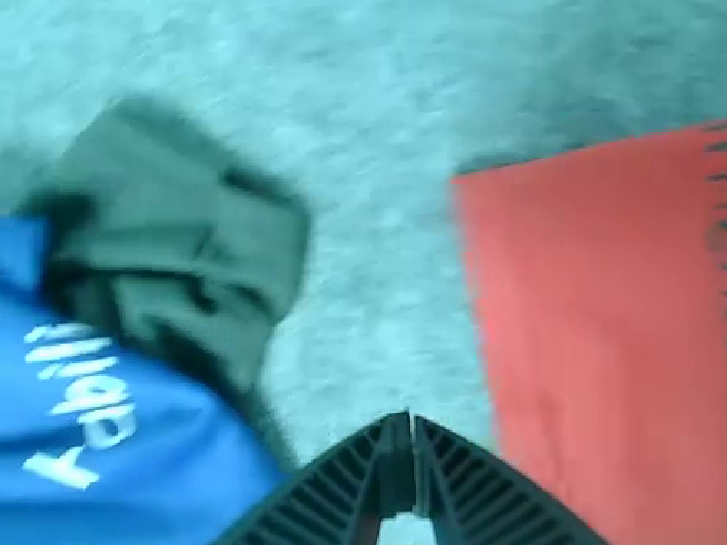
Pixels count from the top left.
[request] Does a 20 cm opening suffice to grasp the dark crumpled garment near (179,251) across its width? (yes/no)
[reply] yes
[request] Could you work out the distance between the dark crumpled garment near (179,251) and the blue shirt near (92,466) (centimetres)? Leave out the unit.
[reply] 6.9
